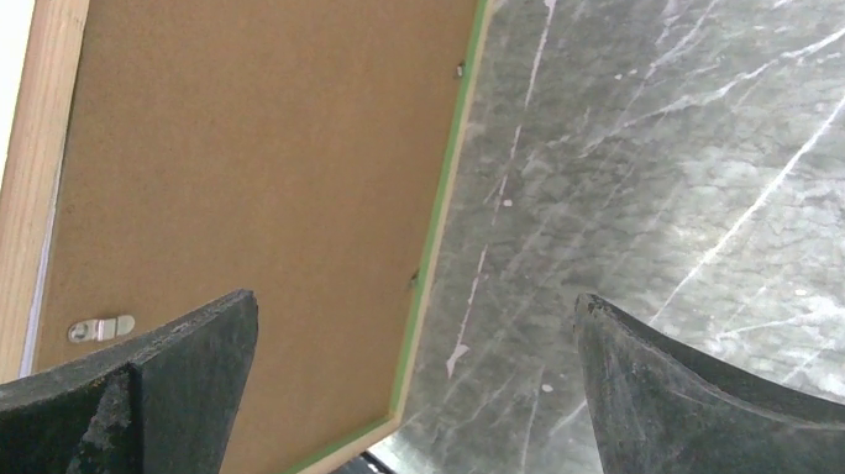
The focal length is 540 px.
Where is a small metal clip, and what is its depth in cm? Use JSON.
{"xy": [100, 331], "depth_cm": 20.5}
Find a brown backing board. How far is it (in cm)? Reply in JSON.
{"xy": [258, 162], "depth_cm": 26.5}
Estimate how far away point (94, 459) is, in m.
0.078
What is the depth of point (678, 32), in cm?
35.1
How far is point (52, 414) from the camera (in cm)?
6.9
